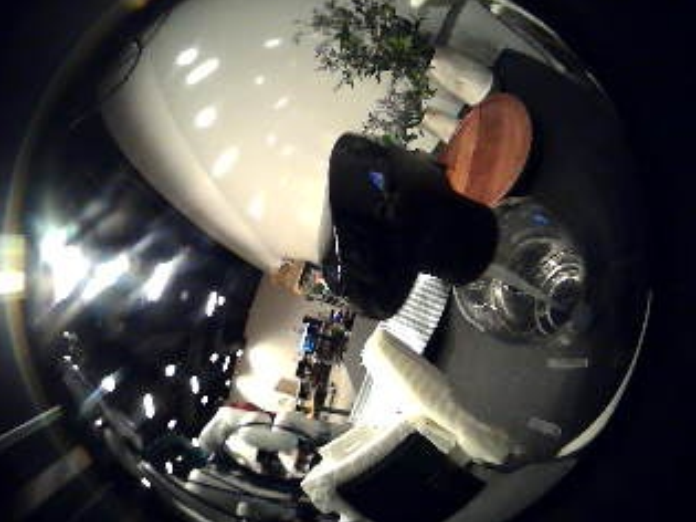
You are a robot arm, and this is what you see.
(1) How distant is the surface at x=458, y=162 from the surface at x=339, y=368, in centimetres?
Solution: ~499.6 cm.
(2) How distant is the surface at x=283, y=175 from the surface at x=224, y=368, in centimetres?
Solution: ~643.9 cm.
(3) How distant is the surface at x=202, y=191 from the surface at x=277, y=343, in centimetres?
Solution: ~515.0 cm.
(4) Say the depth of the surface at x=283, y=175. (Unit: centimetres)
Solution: ~97.9 cm.
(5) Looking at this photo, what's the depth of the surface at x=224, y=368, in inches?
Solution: ~164.4 in.
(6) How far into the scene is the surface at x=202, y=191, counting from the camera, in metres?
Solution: ~1.562 m.
